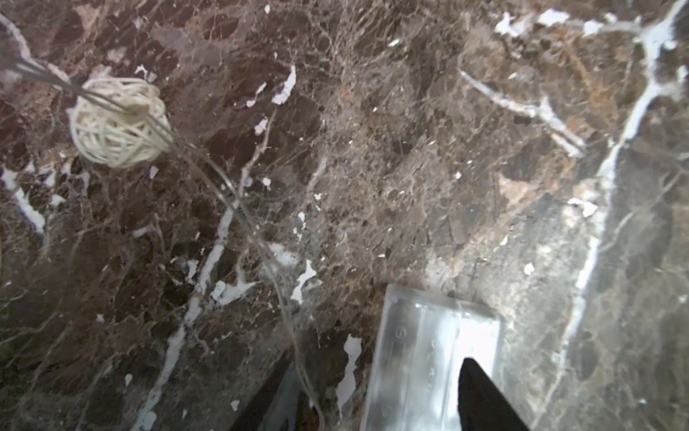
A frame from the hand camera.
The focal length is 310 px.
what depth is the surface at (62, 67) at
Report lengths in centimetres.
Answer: 18.3
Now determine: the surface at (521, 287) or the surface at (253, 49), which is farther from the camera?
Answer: surface at (253, 49)
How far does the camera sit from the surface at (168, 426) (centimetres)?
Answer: 16.1
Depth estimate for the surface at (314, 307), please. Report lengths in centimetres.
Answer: 15.5
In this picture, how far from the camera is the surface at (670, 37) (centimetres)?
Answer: 13.7
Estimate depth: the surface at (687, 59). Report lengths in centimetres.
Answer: 13.6
